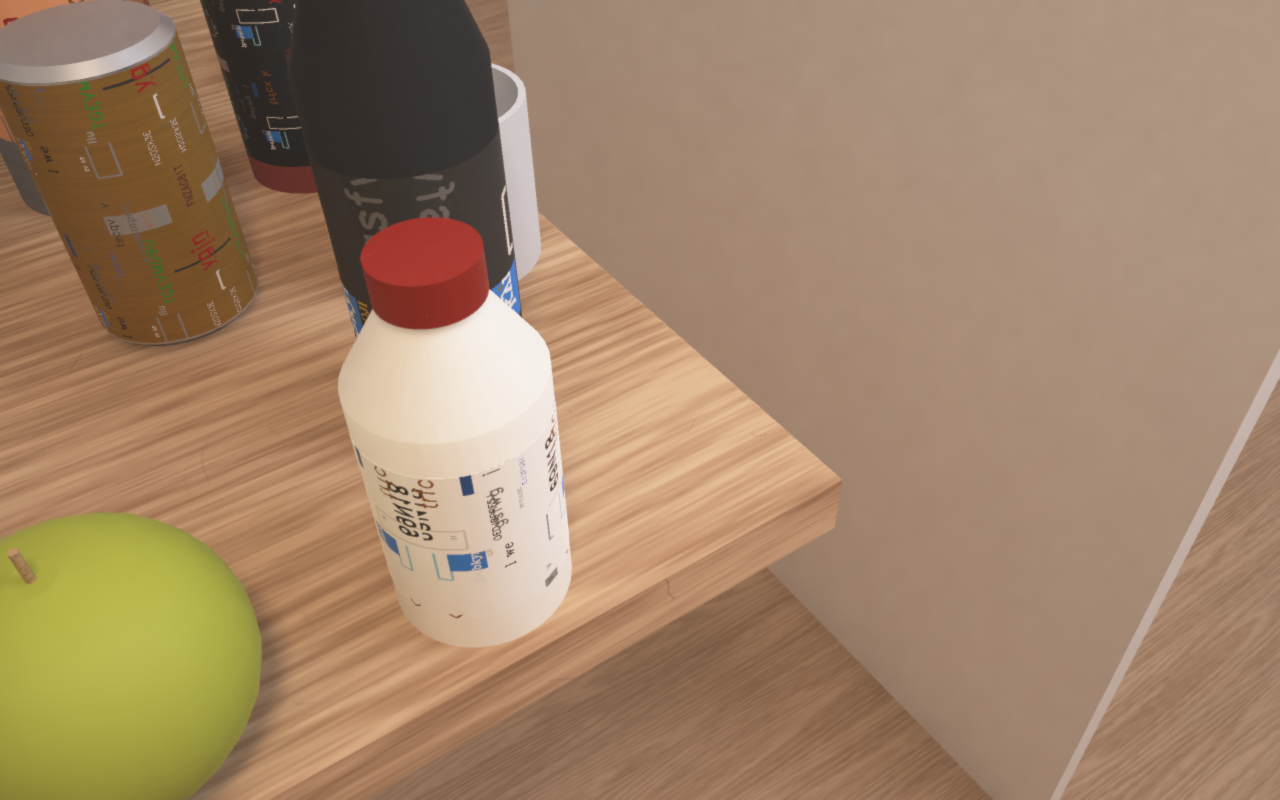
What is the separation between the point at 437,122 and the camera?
30.0 centimetres

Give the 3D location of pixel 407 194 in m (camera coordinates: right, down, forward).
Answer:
(-0.069, -0.061, 0.310)

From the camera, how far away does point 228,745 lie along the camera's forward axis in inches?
10.61

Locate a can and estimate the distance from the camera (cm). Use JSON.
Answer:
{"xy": [127, 168], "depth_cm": 37.8}

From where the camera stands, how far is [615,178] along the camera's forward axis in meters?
1.085

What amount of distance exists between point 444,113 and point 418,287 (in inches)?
3.04

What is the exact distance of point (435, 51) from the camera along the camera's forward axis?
0.958ft

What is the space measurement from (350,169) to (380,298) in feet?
0.238

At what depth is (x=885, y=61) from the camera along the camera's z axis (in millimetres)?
697

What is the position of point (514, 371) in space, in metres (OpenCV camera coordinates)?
(-0.032, -0.007, 0.269)

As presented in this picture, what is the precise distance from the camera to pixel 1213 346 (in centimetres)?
57.4

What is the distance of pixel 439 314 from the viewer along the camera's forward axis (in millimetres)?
253

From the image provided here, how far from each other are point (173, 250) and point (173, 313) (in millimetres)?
29

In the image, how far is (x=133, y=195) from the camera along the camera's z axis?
0.385 m

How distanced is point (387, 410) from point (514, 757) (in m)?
0.798

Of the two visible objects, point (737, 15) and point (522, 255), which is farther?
point (737, 15)

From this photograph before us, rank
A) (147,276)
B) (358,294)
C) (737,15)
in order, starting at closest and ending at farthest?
1. (358,294)
2. (147,276)
3. (737,15)

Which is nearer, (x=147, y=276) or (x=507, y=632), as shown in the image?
(x=507, y=632)
